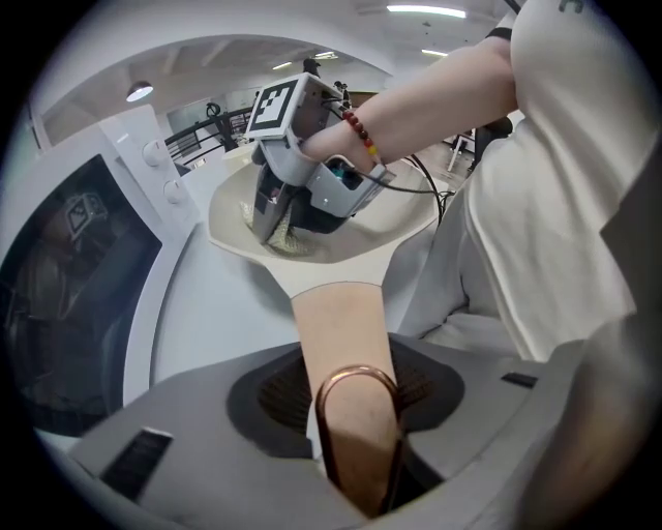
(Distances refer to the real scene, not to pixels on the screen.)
Straight-line distance, point (405, 300) to point (353, 208): 12.8 centimetres.
Point (405, 300) is at a depth of 17.9 centimetres.
From the lens, point (353, 208) is about 12.4 centimetres away.
The estimated distance from point (241, 193) to point (316, 137) is 18.3 centimetres.
Along the camera's viewing axis, point (316, 137) is 11.2 centimetres out.
Between point (241, 193) and point (361, 178), the greater distance from the camera belongs to point (241, 193).
Point (270, 328) is at a depth of 15.5 centimetres.
From where the picture was taken, point (249, 317) is about 16.1 centimetres away.
